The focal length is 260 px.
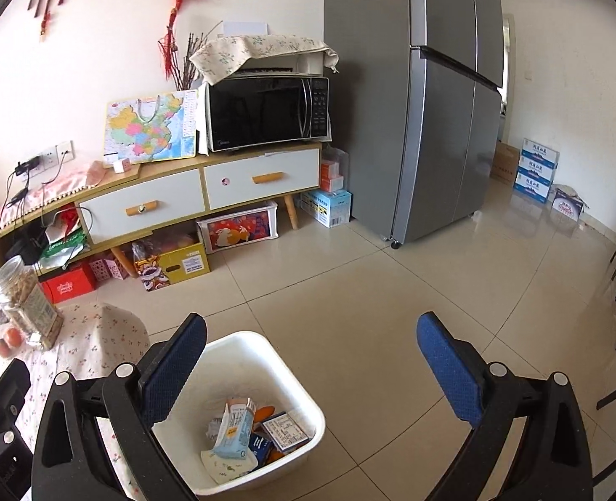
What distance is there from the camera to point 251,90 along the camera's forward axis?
2.341 feet

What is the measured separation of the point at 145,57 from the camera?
653 mm

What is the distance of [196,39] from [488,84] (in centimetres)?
137.9

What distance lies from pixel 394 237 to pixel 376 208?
5.76 inches

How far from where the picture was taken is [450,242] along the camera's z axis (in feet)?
3.632

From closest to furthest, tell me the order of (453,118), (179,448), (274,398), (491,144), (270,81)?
(179,448) < (274,398) < (270,81) < (453,118) < (491,144)

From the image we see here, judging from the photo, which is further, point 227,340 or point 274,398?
point 274,398

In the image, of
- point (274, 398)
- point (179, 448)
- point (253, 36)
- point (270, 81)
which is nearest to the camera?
point (179, 448)

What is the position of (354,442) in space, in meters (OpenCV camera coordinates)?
(0.100, 0.423, 0.450)

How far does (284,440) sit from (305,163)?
0.933 meters

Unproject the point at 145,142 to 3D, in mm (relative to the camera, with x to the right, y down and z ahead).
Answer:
(-635, -414, 800)

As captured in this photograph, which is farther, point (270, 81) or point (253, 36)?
point (270, 81)

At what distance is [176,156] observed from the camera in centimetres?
85.6

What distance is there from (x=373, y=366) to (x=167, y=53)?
1284 mm

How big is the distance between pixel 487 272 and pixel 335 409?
0.855 m

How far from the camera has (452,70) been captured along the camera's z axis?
0.693 m

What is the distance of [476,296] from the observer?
0.808 meters

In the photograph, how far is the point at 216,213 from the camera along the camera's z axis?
0.989 m

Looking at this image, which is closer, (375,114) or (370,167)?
(375,114)

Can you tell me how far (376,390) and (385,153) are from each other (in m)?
0.819

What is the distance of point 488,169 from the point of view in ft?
3.896

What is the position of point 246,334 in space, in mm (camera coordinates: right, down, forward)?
(-99, 136, 396)

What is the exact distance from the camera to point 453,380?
0.071 metres
